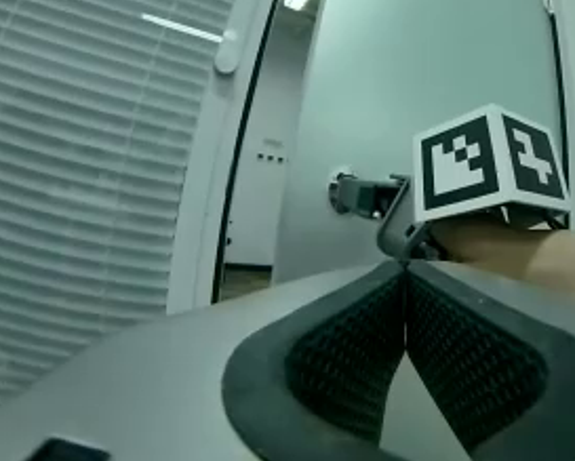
Please tell me the depth of the point at x=342, y=85 as seen from the camera. I need it in inches.
approximately 18.2 inches
Please tell me the depth of the point at x=135, y=219 as seen from the camera. I need it in inches.
approximately 16.6 inches
Please tell me the depth of the point at x=367, y=81 as seen from the camera. I need it in inches.
approximately 18.6 inches
